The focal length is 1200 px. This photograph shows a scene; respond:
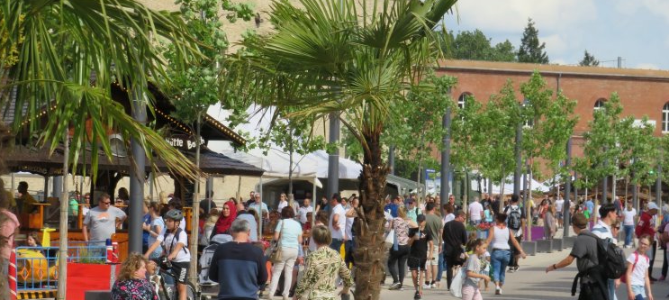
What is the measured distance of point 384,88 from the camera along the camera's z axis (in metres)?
13.1

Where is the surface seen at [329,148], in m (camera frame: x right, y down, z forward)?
(-0.11, -0.04, 24.34)

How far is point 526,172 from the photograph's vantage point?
46294 mm

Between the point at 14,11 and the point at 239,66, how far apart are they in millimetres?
6287

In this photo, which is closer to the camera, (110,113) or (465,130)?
(110,113)

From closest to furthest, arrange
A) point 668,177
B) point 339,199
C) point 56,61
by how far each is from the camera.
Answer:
point 56,61, point 339,199, point 668,177

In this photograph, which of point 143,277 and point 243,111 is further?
point 243,111

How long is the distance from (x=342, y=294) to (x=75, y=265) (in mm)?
4730

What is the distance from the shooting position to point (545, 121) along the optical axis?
43822 mm

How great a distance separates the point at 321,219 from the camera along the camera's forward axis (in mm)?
20424

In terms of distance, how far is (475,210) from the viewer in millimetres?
35710

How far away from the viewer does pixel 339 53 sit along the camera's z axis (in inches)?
504

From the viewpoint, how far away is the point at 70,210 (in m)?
29.0

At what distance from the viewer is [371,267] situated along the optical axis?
12.9m

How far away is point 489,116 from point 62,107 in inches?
1493

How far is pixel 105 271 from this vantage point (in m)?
16.2

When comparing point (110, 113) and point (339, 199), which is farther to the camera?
point (339, 199)

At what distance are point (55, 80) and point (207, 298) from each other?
35.1 ft

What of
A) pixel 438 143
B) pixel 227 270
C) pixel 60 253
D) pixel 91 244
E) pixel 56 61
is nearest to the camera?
pixel 56 61

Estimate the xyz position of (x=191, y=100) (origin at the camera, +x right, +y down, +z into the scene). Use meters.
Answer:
(-1.96, -0.68, 16.35)

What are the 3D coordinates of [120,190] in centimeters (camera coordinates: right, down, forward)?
(-477, 90, 2662)

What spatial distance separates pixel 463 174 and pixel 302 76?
125ft

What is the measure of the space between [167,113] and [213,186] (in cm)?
3491
